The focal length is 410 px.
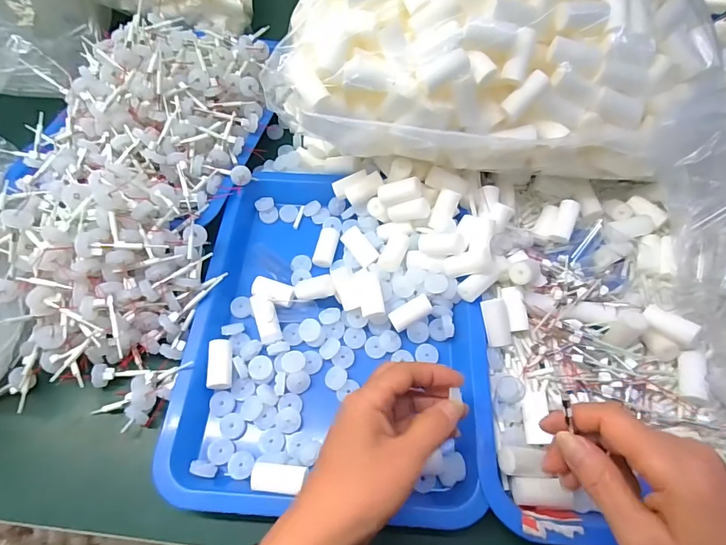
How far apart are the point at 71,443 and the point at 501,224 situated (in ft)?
1.43

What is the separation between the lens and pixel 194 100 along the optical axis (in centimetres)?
45.1

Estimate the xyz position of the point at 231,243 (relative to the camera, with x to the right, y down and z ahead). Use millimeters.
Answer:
(-138, -30, 435)

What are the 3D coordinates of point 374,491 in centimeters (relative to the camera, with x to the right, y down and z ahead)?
(0.6, 12.2, 23.1)

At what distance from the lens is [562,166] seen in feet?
1.39

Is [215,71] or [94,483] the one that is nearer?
[94,483]

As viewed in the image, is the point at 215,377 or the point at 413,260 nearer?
the point at 215,377

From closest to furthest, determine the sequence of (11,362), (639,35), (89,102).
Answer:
(639,35) → (11,362) → (89,102)

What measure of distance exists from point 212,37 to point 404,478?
0.52 metres

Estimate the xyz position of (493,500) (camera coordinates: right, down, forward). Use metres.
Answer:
(0.096, 0.167, 0.305)

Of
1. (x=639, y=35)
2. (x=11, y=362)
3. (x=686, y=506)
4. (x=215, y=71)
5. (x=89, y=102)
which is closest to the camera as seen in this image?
(x=686, y=506)

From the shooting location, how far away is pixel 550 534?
0.29 metres

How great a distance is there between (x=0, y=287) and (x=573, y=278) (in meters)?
0.52

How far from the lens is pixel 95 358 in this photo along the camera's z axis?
1.227 feet

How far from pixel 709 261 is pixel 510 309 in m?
0.19

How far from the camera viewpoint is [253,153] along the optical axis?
0.47 metres

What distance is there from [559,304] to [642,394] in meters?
0.10

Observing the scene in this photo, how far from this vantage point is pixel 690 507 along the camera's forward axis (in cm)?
19.6

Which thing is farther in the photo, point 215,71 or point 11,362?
point 215,71

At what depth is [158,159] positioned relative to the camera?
0.43 metres

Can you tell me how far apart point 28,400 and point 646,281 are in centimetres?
59.0

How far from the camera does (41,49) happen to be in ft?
1.71

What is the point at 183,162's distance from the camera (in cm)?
43.1
